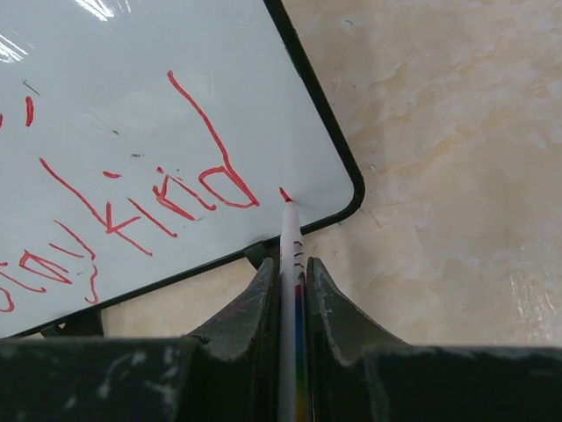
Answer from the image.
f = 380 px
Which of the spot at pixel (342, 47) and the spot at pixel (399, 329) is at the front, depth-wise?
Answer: Looking at the spot at pixel (342, 47) and the spot at pixel (399, 329), what sits nearer the lens is the spot at pixel (399, 329).
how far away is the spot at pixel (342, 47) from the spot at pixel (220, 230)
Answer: The distance from the spot at pixel (220, 230) to the spot at pixel (342, 47) is 155 mm.
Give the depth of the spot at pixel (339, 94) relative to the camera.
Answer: The spot at pixel (339, 94) appears at a camera distance of 257 mm.
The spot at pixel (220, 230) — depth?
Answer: The depth at the spot at pixel (220, 230) is 214 mm.
